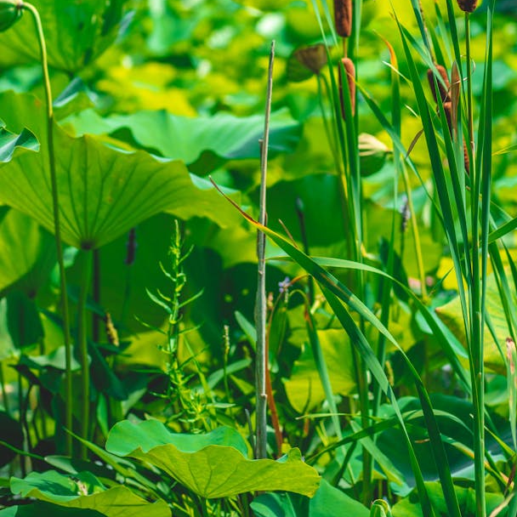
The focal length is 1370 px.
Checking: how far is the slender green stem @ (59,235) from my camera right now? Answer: 170.6 centimeters.
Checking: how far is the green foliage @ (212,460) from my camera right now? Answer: 150.0 centimeters.
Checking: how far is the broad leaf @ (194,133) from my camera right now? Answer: 245.6 centimeters.
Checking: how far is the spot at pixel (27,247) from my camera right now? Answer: 206.7 centimeters.
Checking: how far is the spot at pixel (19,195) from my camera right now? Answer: 182.4 centimeters.
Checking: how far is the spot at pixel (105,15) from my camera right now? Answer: 232.8 centimeters.
